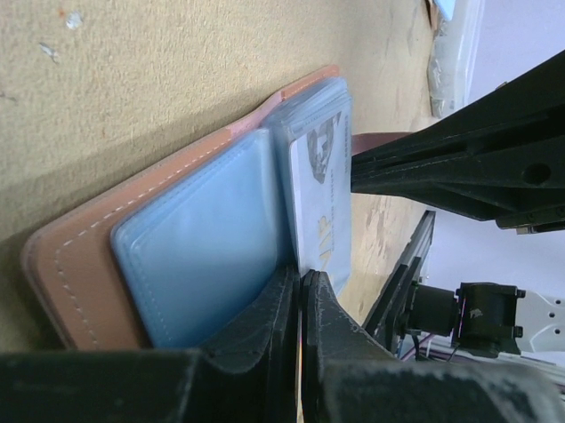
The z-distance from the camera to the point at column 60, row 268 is 7 cm.
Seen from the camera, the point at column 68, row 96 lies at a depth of 8 cm.
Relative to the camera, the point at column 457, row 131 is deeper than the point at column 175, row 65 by 5 cm.
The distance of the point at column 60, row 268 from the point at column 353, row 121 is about 19 cm.
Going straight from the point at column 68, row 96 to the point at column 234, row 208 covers 5 cm.
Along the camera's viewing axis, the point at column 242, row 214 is 11 cm out.
